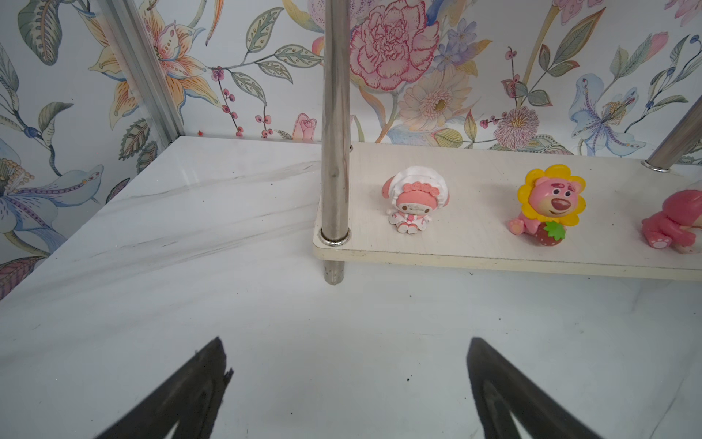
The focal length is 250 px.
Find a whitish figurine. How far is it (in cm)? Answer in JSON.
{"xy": [418, 189], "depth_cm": 20.8}
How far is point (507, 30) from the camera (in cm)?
42.4
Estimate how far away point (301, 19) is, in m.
0.42
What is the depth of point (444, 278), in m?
0.28
